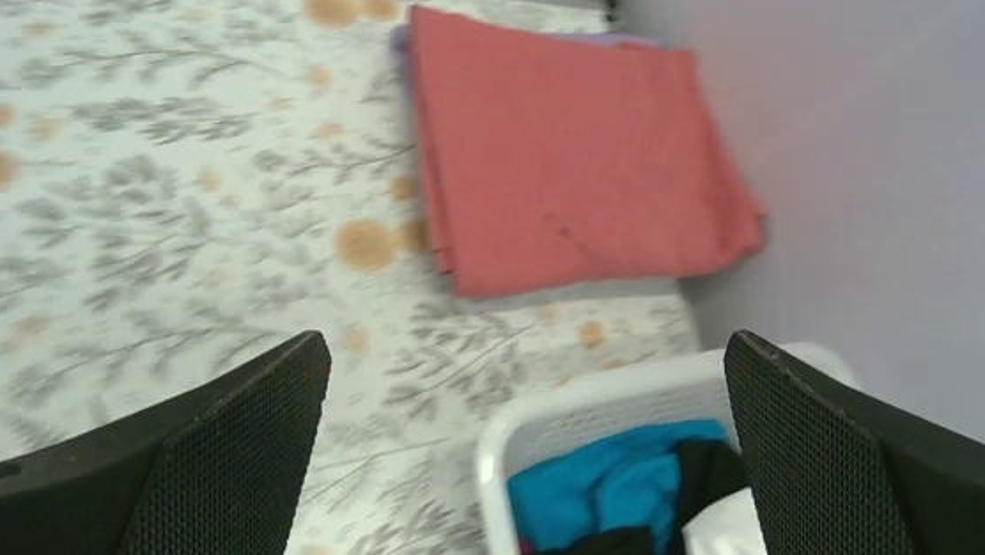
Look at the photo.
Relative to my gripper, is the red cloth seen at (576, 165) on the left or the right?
right
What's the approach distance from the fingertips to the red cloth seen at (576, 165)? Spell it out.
two hundred ninety-two millimetres
